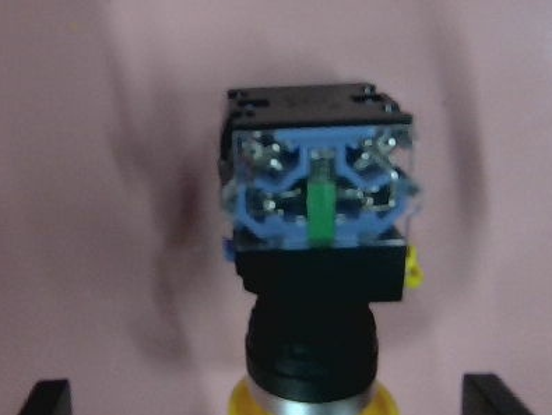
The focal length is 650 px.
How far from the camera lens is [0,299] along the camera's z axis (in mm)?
152

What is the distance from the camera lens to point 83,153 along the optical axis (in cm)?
13.9

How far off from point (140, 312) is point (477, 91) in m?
0.093

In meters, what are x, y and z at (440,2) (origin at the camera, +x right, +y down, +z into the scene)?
(0.034, -0.042, 0.134)

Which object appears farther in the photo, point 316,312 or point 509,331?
point 509,331

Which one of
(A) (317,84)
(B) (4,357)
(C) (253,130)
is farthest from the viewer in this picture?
(B) (4,357)

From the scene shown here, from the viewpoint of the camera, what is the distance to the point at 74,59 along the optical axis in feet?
0.428

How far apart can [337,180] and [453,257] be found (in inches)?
1.94

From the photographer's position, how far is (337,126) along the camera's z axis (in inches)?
4.70

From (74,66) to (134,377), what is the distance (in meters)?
0.081

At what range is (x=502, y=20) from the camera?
137 mm

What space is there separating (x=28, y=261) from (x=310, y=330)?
0.222ft

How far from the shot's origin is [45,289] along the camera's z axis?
6.00 inches

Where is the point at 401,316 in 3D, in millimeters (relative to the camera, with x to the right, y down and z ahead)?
(31, 27, 166)

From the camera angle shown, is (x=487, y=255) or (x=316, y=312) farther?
(x=487, y=255)

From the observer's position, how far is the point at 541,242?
0.161 metres

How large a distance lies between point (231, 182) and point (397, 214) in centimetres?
3.3

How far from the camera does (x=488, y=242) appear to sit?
0.160 metres

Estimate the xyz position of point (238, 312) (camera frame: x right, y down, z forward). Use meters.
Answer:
(-0.009, 0.026, 0.161)

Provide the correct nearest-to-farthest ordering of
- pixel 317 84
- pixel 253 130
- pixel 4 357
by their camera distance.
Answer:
1. pixel 253 130
2. pixel 317 84
3. pixel 4 357

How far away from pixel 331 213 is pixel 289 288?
17 mm

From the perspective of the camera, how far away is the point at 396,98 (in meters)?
0.142

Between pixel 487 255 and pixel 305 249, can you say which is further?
pixel 487 255
